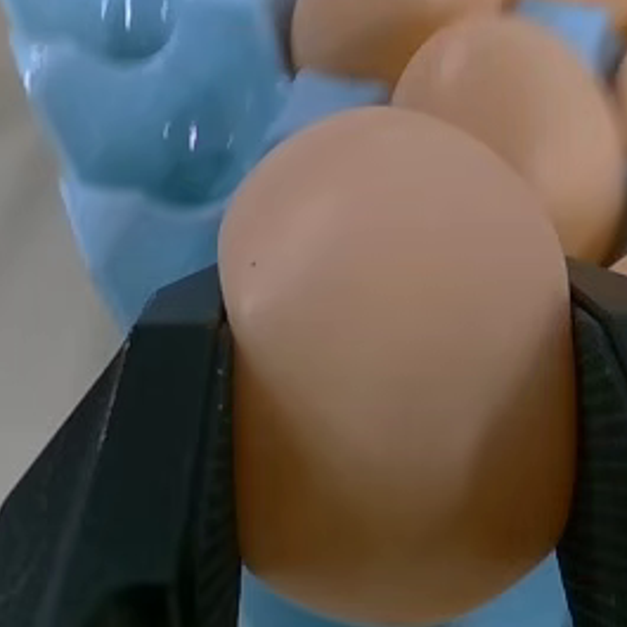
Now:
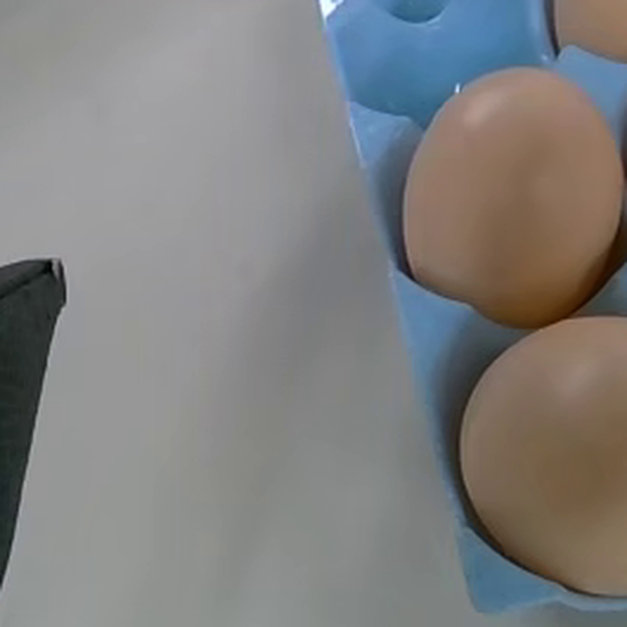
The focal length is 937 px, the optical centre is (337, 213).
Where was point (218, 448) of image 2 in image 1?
out of view
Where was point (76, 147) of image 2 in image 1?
out of view
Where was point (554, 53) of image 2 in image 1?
hidden
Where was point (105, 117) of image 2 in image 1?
out of view
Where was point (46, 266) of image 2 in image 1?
on the gripper
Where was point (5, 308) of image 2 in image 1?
on the gripper
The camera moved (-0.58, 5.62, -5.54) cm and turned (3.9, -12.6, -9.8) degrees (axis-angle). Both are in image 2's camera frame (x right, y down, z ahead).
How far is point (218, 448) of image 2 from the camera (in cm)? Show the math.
Match in image 1: out of view, so can't triangulate
Estimated depth ≈ 17.9 cm
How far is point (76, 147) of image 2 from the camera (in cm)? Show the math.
Match in image 1: out of view, so can't triangulate
Estimated depth ≈ 24.6 cm
